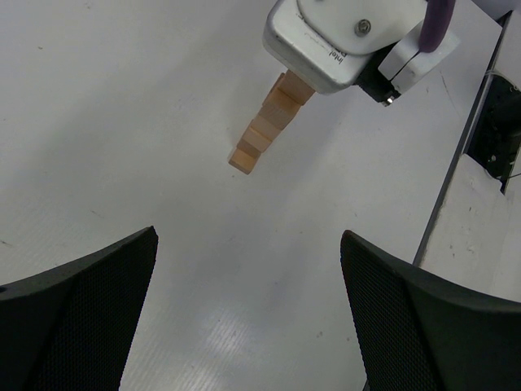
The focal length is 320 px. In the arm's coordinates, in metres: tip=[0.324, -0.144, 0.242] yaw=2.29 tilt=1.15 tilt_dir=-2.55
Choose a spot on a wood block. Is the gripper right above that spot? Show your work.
Wood block: at (291, 85)
Spot straight below the gripper: (201, 261)
Gap right in the image ≈ 0.060 m
Gap up in the image ≈ 0.150 m
Image right, in the arm's axes = (cos(yaw), sin(yaw)) = (cos(2.29), sin(2.29)) = (-0.659, 0.752)
Image up, in the arm's axes = (-sin(yaw), cos(yaw)) = (-0.752, -0.659)
Move = gap right × image right + gap up × image up = 0.060 × (-0.659, 0.752) + 0.150 × (-0.752, -0.659) = (-0.152, -0.054) m
Goal = tip + move = (0.324, -0.144) + (-0.152, -0.054) = (0.172, -0.198) m
Length of the move = √((-0.152)² + (-0.054)²) = 0.161 m
Lined up (within 0.02 m)? 0.161 ≥ 0.02, so no
